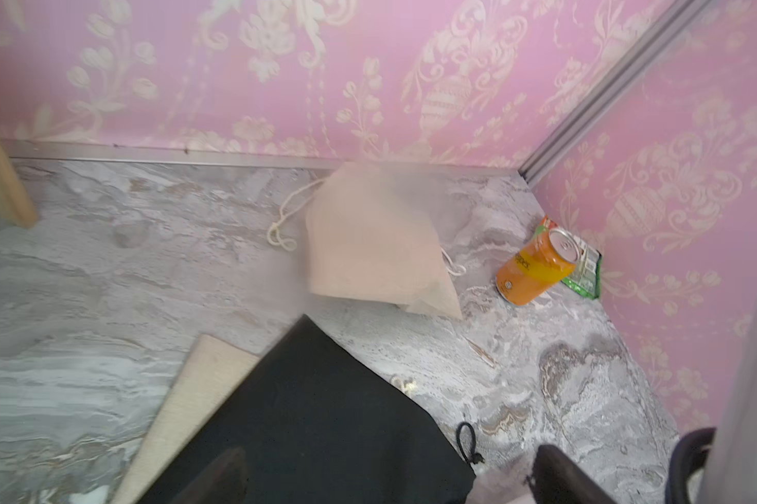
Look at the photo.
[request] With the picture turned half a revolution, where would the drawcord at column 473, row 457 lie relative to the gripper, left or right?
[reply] left
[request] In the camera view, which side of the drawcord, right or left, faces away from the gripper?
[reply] right
